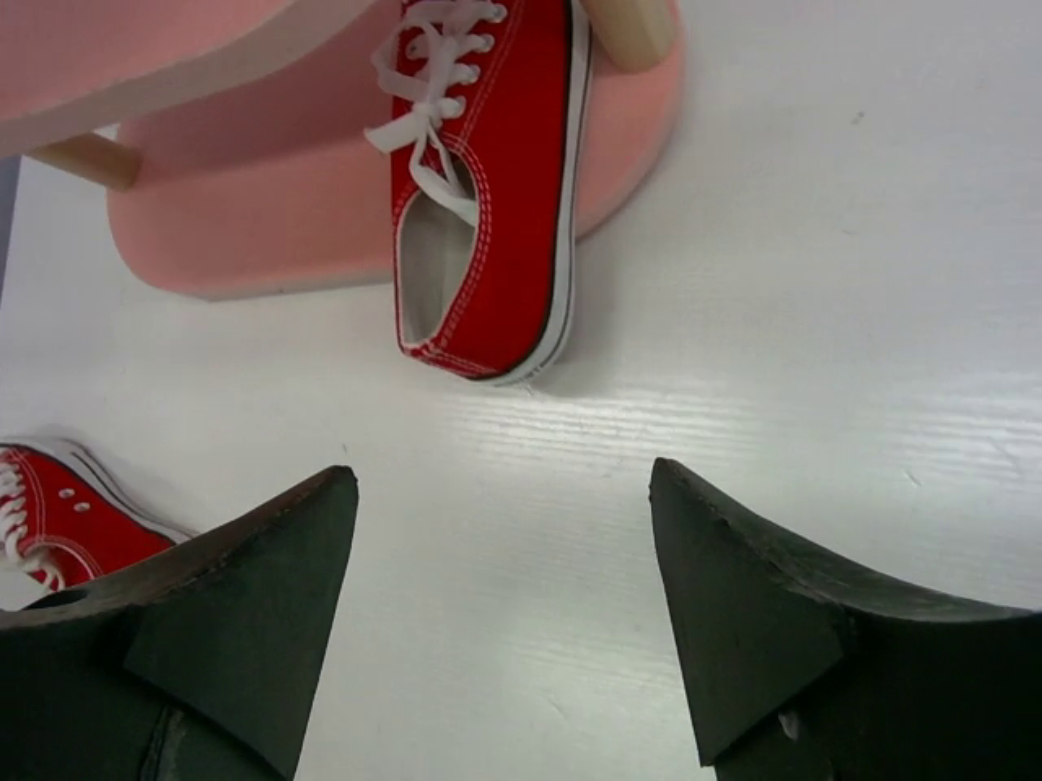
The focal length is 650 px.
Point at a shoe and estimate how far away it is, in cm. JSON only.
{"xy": [485, 77], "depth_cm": 25.1}
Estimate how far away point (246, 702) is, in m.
0.09
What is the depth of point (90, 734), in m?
0.06
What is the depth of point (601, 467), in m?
0.30
